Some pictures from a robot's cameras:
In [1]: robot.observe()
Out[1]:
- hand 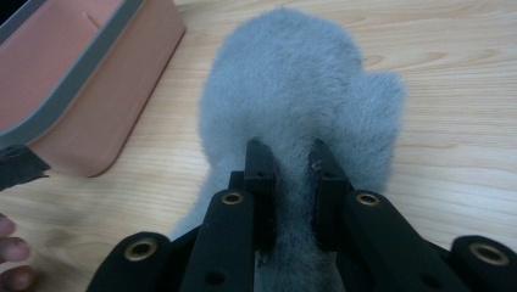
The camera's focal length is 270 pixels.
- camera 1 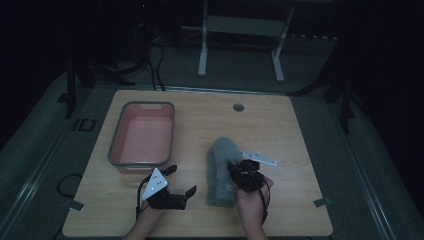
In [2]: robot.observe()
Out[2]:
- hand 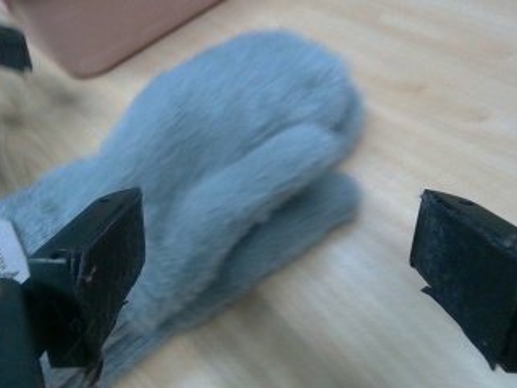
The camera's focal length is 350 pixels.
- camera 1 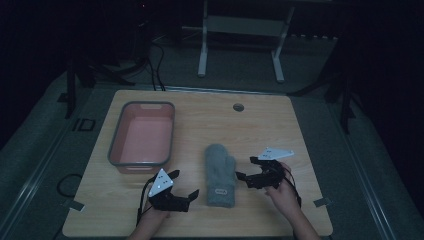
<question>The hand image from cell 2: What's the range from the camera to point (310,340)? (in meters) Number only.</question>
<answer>0.158</answer>
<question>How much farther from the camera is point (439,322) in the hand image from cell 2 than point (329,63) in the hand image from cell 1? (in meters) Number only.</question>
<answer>0.041</answer>
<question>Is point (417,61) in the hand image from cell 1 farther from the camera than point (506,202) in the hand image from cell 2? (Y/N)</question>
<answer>Y.</answer>
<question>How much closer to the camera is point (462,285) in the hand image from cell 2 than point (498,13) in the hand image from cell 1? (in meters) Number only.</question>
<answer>0.163</answer>
